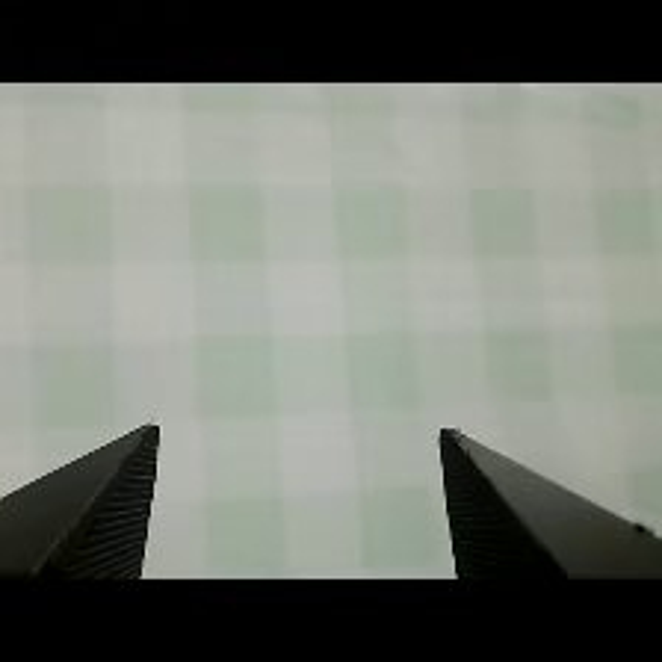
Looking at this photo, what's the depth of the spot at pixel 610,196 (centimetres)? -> About 41.3 centimetres.
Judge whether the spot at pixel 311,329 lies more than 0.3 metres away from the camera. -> yes
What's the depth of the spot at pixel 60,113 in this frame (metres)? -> That's 0.350 metres.
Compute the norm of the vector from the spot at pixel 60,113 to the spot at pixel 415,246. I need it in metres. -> I get 0.193 metres.
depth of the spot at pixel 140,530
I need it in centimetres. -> The depth is 11.2 centimetres.
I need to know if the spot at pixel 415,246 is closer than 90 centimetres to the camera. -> yes
